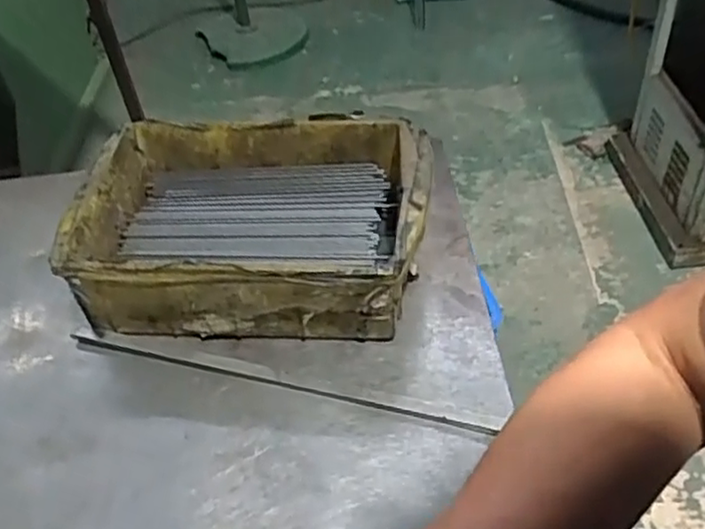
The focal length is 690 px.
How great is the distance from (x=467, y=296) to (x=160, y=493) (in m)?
0.253

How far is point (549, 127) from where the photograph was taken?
1.830 meters

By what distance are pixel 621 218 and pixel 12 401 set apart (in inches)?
54.85

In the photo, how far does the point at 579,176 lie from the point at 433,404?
1410 millimetres

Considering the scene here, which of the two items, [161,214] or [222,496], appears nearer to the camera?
[222,496]

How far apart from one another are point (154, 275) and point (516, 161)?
1424 mm

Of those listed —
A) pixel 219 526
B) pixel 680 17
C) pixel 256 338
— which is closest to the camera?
pixel 219 526

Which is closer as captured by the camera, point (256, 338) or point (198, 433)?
point (198, 433)

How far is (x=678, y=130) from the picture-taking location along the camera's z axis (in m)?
1.465

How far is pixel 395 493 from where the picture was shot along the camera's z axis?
40.7 cm

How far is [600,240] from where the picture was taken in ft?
4.942

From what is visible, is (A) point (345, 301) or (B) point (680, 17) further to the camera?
(B) point (680, 17)

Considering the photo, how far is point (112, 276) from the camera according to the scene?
453mm

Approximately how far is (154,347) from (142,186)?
0.163 metres

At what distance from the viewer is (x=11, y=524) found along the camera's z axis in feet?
1.348

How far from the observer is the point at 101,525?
40.6 centimetres

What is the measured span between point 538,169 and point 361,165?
1265 millimetres

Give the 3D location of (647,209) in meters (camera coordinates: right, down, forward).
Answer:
(0.637, -0.120, 1.493)

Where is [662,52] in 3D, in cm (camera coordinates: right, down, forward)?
(75.2, -51.3, 167.8)

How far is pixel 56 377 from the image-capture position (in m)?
0.484

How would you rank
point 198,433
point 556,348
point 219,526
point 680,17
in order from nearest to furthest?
point 219,526, point 198,433, point 556,348, point 680,17

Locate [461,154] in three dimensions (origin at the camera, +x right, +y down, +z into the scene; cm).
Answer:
(28.9, -29.2, 184.2)

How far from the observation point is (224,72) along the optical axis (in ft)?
7.382
